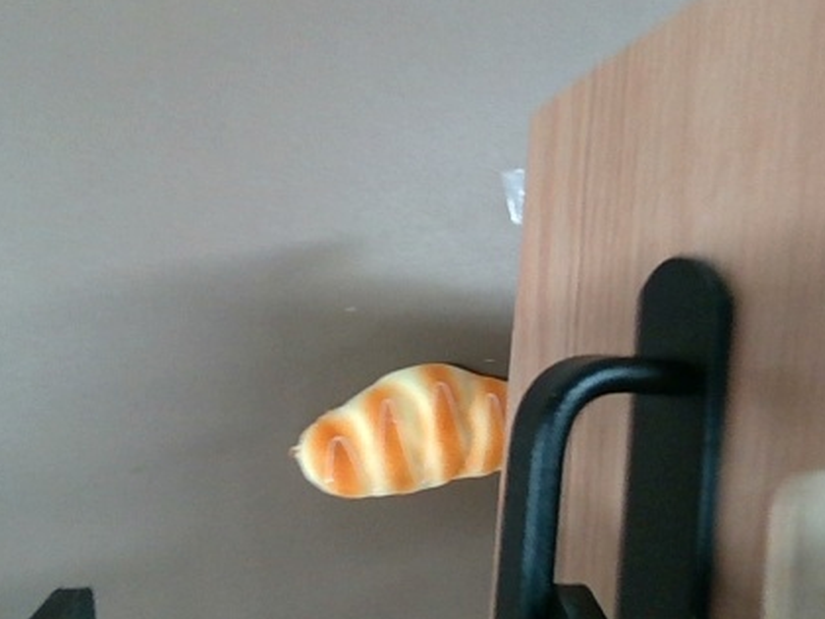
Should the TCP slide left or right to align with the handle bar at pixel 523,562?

right

